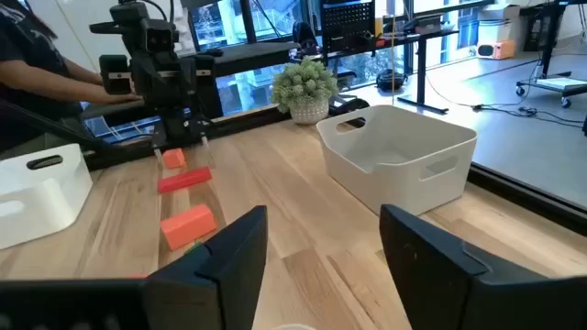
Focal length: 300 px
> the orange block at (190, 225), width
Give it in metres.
Maybe 0.037 m.
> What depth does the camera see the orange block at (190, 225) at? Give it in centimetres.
37.1 cm, roughly.
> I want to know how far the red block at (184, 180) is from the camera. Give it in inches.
Its depth is about 20.4 in.
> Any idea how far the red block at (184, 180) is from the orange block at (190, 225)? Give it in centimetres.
16.8 cm or so.
